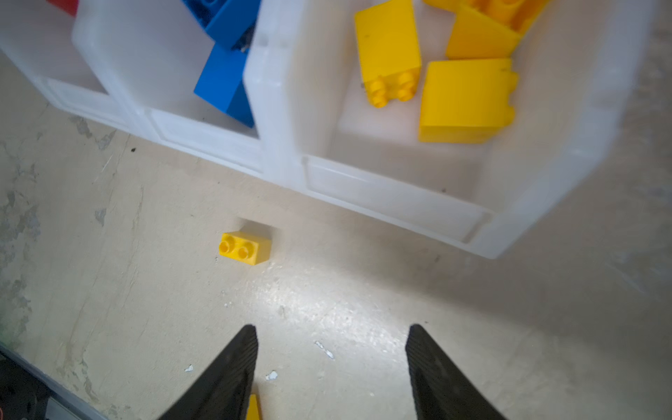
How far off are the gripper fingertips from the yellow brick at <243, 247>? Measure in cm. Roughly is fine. about 10 centimeters
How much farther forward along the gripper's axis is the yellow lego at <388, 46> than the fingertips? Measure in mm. about 91 millimeters
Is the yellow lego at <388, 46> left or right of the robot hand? right
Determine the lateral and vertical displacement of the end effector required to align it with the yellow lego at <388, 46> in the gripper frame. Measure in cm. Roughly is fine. 3 centimeters to the right; 10 centimeters up
